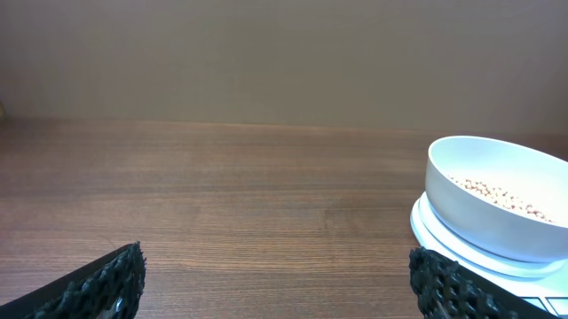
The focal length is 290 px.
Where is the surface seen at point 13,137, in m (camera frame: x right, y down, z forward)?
(-0.483, -0.040, 0.508)

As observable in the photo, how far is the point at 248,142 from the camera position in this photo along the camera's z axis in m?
0.543

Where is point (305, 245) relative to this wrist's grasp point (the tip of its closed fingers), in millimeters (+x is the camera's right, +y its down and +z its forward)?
(25, 63, 233)

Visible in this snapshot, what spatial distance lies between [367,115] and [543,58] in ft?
1.181

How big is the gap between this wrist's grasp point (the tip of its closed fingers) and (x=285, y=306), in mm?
195

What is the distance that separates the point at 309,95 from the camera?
0.593 meters

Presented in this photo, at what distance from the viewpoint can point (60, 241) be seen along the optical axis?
0.311 m

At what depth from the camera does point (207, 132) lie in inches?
22.49

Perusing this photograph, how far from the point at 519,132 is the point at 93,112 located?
3.082ft

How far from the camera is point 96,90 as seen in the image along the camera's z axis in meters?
0.570

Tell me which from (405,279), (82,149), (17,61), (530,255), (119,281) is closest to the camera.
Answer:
(119,281)

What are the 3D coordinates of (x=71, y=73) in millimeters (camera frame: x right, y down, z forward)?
(-413, -167, 551)

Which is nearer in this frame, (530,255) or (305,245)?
(530,255)

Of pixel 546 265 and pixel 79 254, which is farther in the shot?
pixel 79 254

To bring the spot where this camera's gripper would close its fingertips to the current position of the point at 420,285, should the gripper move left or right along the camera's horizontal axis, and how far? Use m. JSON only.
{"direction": "right", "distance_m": 0.047}

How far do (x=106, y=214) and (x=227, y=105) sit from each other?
0.321 metres

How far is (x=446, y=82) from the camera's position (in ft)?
1.935

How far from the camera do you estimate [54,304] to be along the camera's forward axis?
0.060 metres

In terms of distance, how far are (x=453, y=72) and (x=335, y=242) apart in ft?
1.528

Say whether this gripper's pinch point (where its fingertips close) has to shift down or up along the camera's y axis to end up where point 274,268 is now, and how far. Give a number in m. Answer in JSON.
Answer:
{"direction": "down", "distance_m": 0.079}

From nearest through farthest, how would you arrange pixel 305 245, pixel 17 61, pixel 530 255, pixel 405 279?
pixel 530 255 < pixel 405 279 < pixel 305 245 < pixel 17 61

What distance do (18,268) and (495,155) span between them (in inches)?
21.45

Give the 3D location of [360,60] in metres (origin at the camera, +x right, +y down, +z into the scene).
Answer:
(0.148, -0.195, 0.561)

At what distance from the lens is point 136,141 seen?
521 millimetres

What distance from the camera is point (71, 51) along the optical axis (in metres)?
0.532

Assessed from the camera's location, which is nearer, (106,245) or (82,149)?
(106,245)

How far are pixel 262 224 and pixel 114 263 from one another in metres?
0.279
